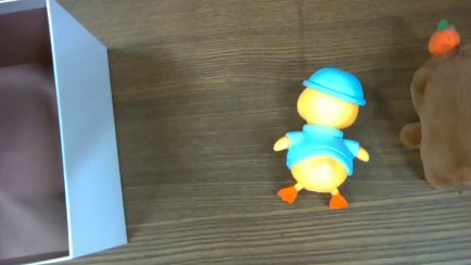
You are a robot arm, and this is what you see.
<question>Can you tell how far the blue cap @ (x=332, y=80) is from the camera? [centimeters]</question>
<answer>28.1 centimeters, roughly.</answer>
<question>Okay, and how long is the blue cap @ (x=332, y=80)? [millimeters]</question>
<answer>About 43 millimeters.</answer>
